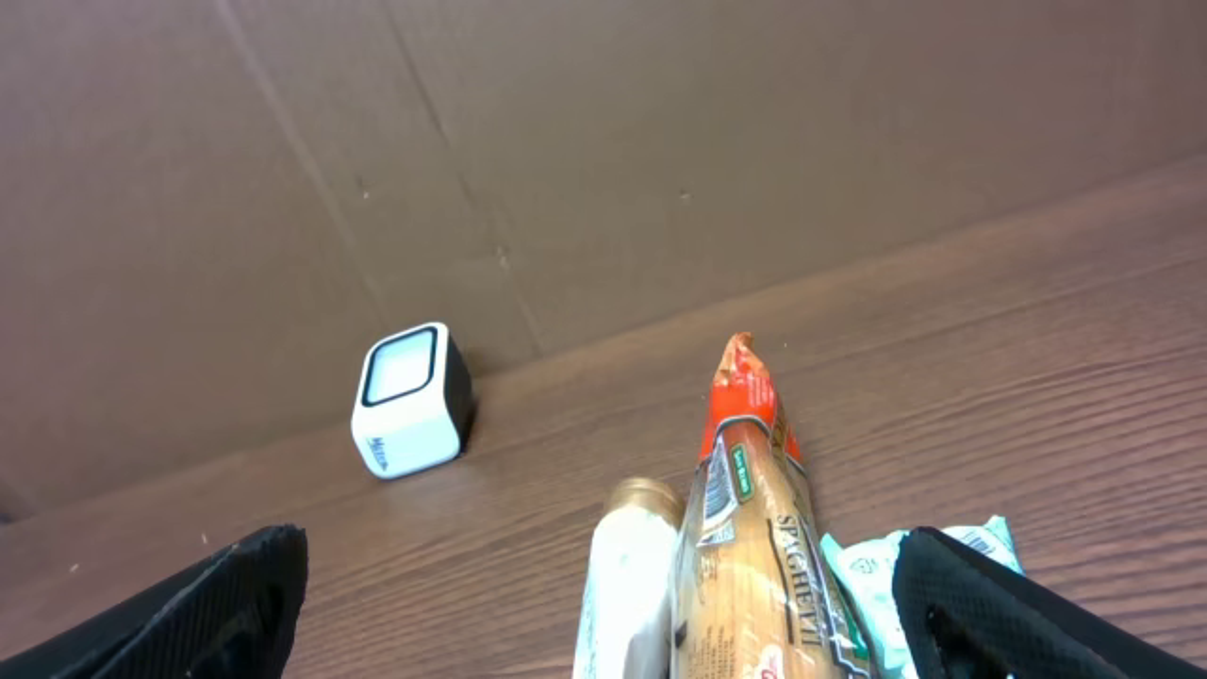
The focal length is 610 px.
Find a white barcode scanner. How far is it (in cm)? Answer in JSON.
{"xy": [412, 412], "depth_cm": 52.3}
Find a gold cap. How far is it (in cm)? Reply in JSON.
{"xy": [647, 493], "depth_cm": 33.7}
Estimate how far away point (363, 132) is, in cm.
59.0
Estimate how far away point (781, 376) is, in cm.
47.2
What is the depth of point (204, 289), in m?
0.678
